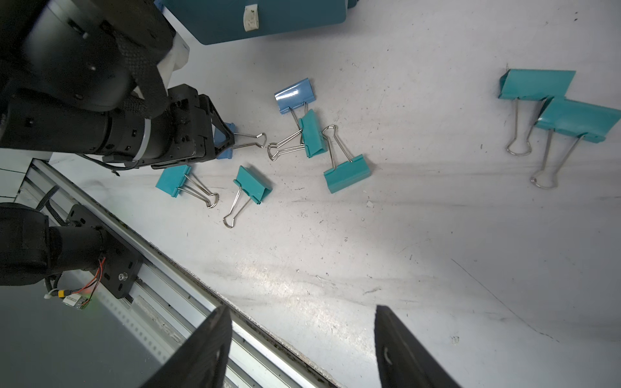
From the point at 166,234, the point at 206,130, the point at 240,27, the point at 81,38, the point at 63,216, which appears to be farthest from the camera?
the point at 63,216

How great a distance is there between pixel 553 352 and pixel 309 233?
24.3 cm

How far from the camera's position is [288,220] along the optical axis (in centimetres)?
28.3

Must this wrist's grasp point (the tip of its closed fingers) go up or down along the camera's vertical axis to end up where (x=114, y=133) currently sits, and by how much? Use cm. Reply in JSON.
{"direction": "up", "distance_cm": 9.3}

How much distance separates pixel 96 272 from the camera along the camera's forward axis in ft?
1.158

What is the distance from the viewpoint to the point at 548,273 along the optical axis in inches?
7.89

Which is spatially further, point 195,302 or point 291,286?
point 195,302

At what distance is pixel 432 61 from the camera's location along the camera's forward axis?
0.262 meters

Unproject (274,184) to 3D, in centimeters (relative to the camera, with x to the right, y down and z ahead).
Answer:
(-3.9, -1.3, 29.8)

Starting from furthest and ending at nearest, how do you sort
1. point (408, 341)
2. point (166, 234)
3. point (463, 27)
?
point (166, 234) > point (463, 27) > point (408, 341)

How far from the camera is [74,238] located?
0.324 metres

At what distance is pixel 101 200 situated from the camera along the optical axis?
391mm

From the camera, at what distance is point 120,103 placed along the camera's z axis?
151mm

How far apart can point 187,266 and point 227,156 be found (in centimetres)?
16.0

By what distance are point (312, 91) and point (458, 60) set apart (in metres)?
0.176

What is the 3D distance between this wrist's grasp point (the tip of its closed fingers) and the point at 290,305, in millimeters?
186

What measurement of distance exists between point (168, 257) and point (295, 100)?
0.285 metres

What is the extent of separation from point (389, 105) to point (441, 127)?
63 mm

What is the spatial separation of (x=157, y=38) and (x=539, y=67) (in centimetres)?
35.8

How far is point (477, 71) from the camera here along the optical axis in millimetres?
247

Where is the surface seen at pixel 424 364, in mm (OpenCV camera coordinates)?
(36, 47, 64)

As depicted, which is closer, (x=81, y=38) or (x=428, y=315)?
(x=81, y=38)

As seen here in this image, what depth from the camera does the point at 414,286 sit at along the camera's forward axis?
0.230 metres

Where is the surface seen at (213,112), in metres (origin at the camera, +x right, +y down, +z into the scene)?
(-0.095, -0.082, 0.234)

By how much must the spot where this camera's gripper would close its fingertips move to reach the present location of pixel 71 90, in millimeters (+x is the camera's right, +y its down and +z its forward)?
(-130, -105, 26)

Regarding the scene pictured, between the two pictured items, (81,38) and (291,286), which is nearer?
(81,38)

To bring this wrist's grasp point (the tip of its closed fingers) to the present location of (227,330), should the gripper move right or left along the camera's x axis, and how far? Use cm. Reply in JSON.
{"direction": "left", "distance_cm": 3.2}
